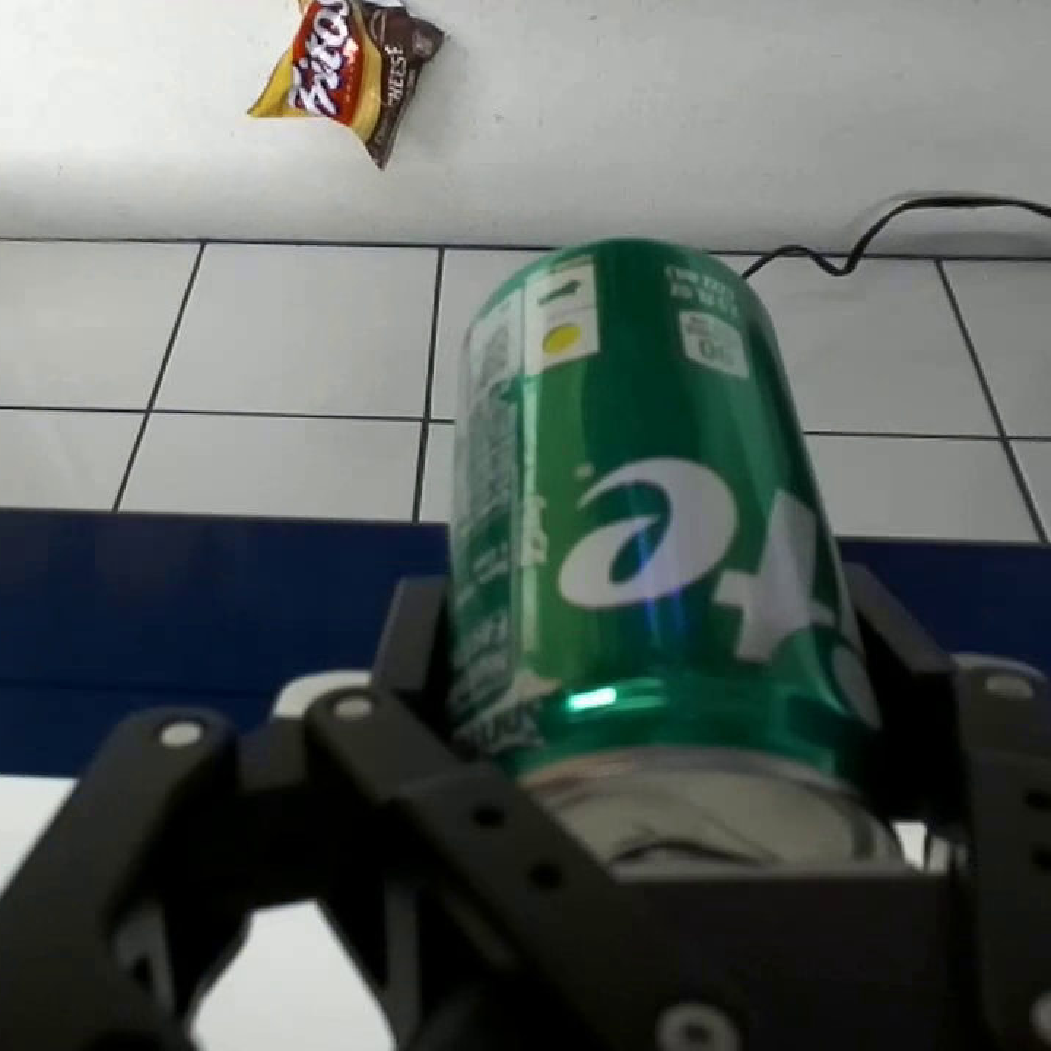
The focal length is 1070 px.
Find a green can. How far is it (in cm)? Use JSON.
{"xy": [664, 698], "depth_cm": 12.3}
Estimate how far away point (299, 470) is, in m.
0.744
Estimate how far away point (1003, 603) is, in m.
0.248
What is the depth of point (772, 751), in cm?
12.1
